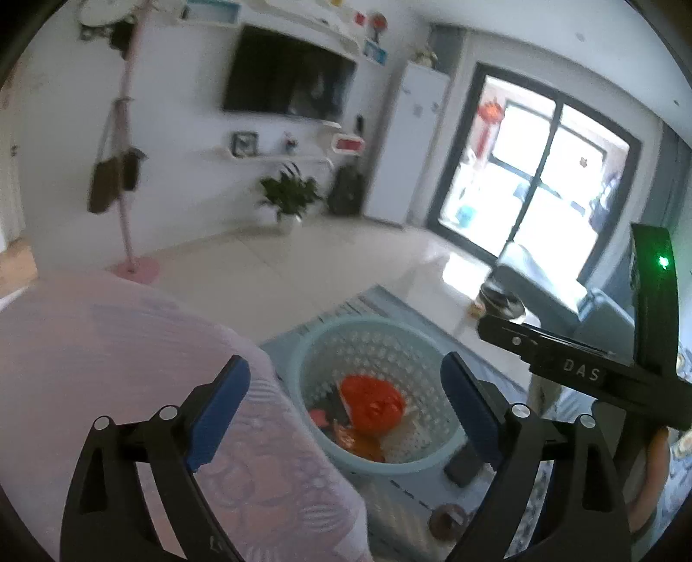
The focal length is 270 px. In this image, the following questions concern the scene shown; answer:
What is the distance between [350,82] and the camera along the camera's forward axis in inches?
68.34

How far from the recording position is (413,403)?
0.455m

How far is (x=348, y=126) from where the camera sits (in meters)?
2.109

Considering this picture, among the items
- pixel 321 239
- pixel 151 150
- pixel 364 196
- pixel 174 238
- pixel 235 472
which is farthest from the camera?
pixel 364 196

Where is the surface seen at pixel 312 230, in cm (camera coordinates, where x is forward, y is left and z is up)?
(218.6, 27.8, 47.0)

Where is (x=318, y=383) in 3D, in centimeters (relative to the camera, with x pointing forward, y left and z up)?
(47.2, 5.1, -18.0)

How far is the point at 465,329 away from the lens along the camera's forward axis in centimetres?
90.7

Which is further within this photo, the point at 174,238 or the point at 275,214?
the point at 275,214

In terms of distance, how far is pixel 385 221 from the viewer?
269.0 centimetres

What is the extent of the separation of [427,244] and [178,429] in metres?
2.717

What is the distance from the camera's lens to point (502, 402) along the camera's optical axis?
0.073m

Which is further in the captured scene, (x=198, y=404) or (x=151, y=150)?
(x=151, y=150)

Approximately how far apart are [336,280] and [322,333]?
130.1 cm

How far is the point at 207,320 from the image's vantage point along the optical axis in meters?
0.246

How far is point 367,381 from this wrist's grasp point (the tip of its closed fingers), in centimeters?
38.2

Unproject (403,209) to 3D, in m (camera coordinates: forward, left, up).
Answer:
(2.626, -0.596, 0.788)

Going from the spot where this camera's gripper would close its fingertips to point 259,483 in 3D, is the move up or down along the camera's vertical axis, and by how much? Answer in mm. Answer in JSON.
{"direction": "down", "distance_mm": 103}

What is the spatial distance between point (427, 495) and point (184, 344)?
1.789ft

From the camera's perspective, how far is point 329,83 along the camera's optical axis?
1.621m

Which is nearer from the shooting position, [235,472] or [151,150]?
[235,472]

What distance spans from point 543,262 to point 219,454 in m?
2.506

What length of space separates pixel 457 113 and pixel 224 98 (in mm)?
2301

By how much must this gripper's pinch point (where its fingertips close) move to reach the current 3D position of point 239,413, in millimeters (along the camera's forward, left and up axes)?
(50, 83, -66)

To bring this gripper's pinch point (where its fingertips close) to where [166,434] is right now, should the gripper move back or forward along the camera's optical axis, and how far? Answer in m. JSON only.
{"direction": "back", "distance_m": 0.075}

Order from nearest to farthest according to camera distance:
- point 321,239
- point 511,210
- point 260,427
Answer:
point 260,427, point 321,239, point 511,210

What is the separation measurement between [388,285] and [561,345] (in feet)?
3.007

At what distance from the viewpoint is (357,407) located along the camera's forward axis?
41.2 cm
